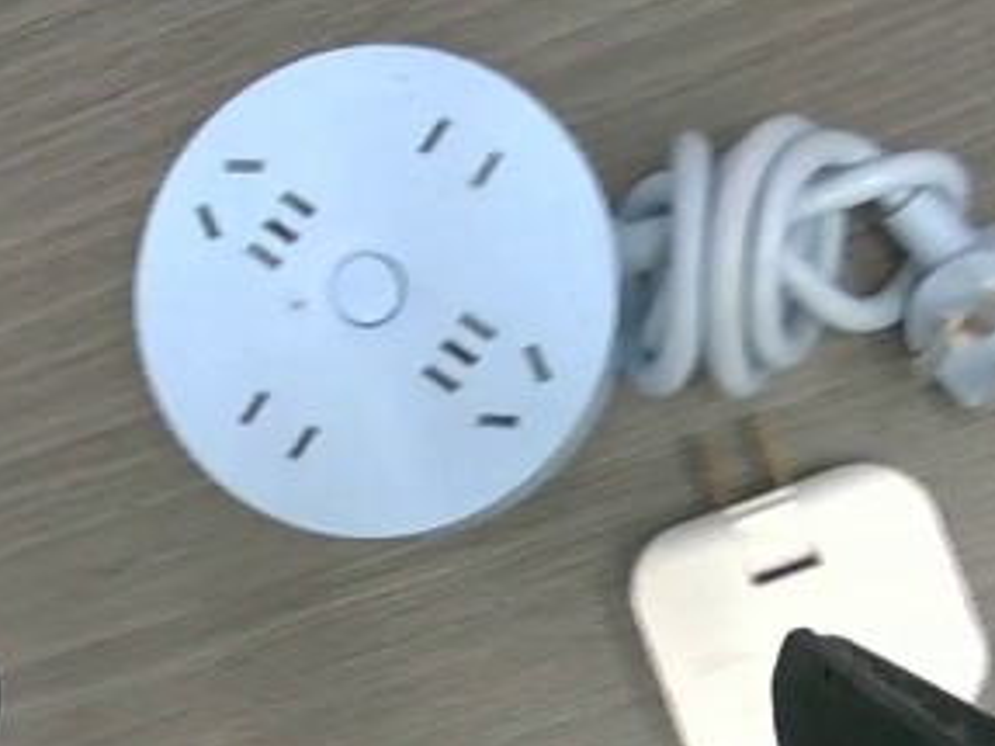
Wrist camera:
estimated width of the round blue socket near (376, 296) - 99 millimeters
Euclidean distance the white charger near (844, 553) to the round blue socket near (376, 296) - 109 millimeters
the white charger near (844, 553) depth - 280 millimeters
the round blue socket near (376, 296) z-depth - 274 millimeters
